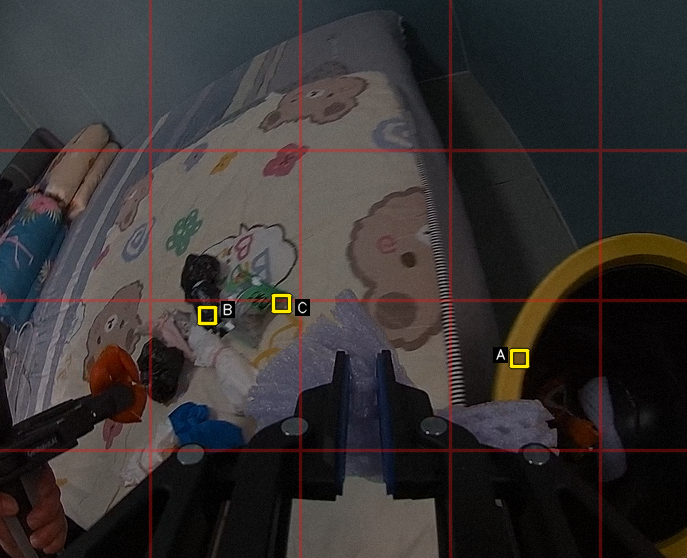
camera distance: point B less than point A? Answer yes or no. No.
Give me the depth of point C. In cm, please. About 37.1cm.
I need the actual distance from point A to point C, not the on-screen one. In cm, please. About 25.4cm.
